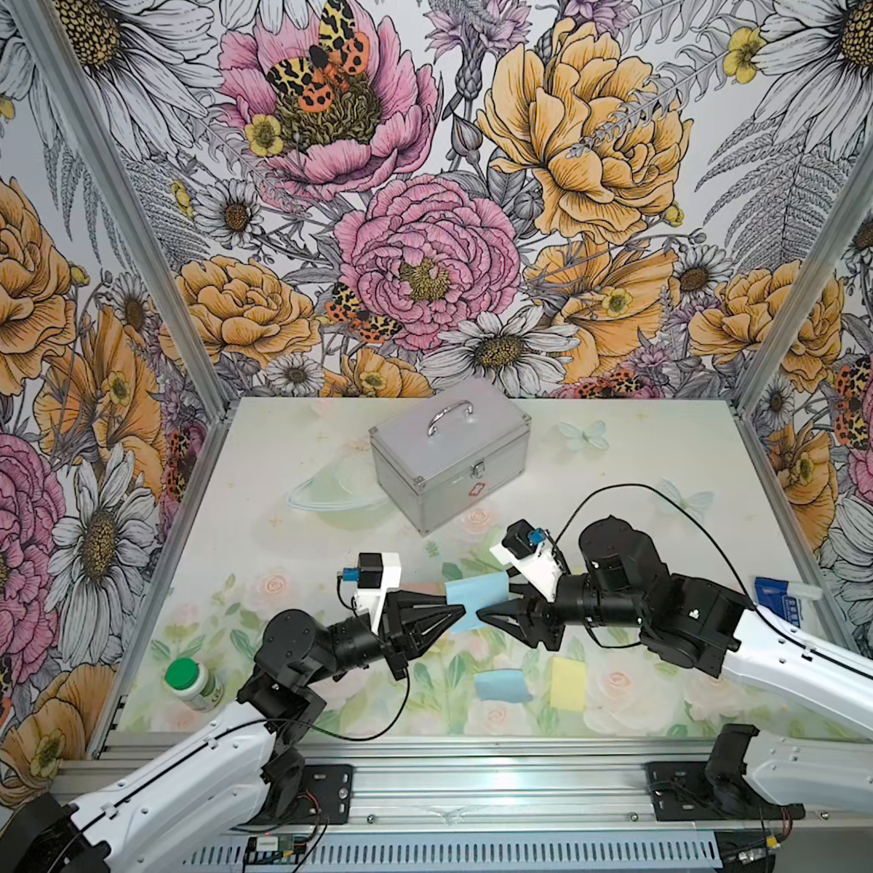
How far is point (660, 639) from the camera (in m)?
0.535
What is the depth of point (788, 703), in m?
0.838
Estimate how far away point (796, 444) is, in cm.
110.6
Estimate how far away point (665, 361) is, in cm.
120.3
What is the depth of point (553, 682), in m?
0.854
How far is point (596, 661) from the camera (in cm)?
87.6
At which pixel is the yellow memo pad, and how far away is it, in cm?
(569, 689), 85.1 cm
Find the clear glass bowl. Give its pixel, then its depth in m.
(351, 495), 1.080 m
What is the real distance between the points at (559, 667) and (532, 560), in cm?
36.0
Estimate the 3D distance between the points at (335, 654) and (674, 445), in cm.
83.3
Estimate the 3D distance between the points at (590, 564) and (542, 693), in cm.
38.0
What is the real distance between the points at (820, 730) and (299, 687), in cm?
75.0
